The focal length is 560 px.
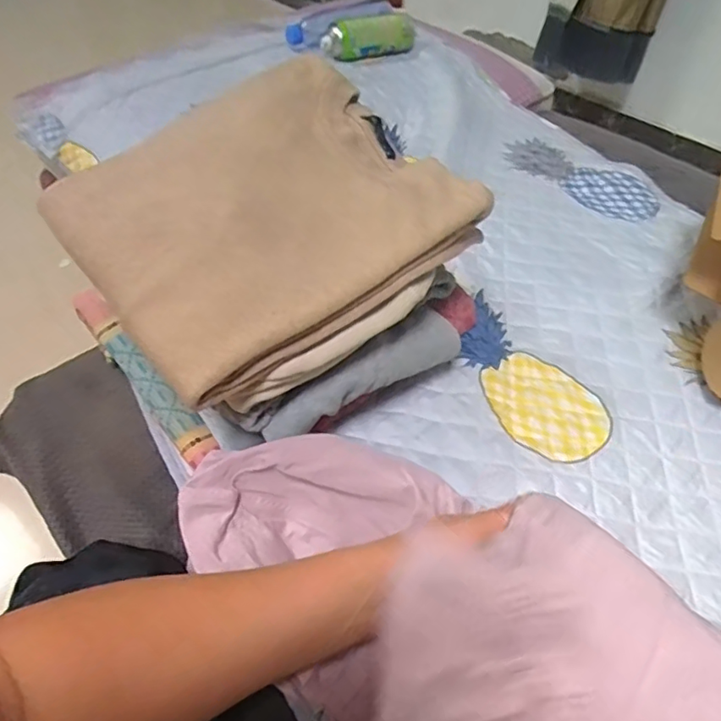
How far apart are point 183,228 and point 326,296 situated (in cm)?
14.0

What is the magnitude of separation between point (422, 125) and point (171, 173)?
66.8cm

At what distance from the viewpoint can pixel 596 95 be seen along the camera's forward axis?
200.7cm

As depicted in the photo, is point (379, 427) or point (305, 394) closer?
point (305, 394)

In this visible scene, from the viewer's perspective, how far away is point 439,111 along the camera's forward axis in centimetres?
105.1

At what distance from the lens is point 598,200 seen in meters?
0.883

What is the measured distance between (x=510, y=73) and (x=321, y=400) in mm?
1083

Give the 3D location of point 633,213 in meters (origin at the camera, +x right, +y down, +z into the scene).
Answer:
(0.419, -0.225, 0.860)

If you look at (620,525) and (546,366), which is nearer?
(620,525)

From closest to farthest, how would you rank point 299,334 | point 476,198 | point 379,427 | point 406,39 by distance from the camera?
point 299,334
point 476,198
point 379,427
point 406,39

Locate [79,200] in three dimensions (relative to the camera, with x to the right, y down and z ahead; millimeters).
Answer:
(-253, -144, 504)

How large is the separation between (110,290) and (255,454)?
0.173 meters

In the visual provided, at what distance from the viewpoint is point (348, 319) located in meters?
0.456

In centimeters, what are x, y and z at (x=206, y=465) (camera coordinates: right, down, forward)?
(-12.6, 8.6, 46.0)

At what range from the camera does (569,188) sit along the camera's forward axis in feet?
2.962

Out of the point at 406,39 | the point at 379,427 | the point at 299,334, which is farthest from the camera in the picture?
the point at 406,39

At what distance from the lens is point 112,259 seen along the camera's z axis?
0.451m

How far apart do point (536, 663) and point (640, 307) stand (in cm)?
56.7

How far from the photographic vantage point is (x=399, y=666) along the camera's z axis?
26.1 cm

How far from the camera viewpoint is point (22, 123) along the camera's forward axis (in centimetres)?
116.5

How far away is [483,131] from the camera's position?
99.6cm

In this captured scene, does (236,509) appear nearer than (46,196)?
Yes

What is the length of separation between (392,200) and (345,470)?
23.0 centimetres
